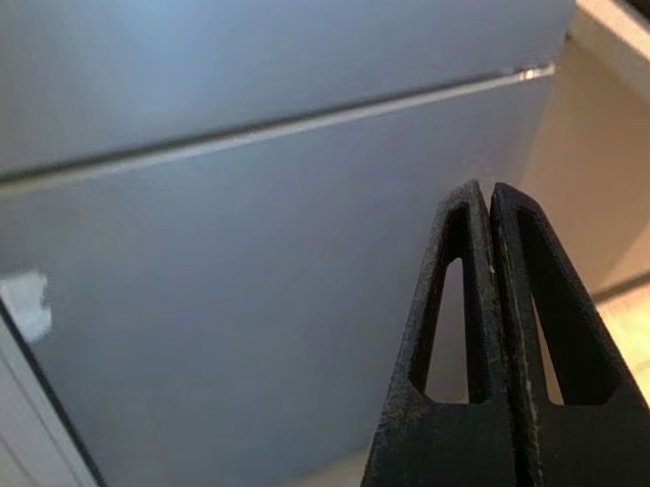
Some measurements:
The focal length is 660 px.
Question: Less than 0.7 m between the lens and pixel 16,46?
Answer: yes

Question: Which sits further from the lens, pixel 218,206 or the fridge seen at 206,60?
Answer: Of the fridge seen at 206,60 and pixel 218,206, the one with the larger depth is pixel 218,206.

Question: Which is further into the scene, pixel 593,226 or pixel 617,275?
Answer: Comparing how far pixel 593,226 and pixel 617,275 are from the camera, the farther is pixel 617,275.

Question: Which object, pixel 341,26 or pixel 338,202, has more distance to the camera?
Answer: Of pixel 341,26 and pixel 338,202, the one sitting further away is pixel 338,202.

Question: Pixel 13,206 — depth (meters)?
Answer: The camera sees pixel 13,206 at a depth of 0.589 m.

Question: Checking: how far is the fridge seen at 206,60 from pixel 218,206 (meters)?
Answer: Measured point to point, the fridge seen at 206,60 and pixel 218,206 are 0.159 m apart.

